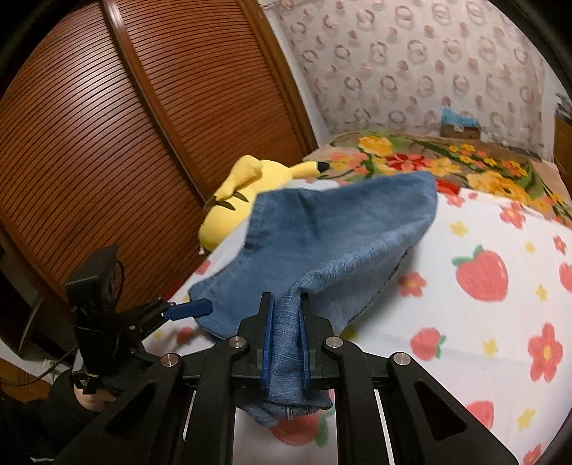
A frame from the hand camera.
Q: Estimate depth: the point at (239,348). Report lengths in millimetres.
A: It's 74 mm away.
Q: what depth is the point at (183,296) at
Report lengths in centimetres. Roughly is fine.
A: Maybe 33 cm.
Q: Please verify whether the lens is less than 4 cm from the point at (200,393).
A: no
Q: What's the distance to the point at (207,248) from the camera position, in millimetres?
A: 723 mm.
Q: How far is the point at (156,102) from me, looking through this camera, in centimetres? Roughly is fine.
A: Its depth is about 59 cm.
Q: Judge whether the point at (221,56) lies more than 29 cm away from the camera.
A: yes
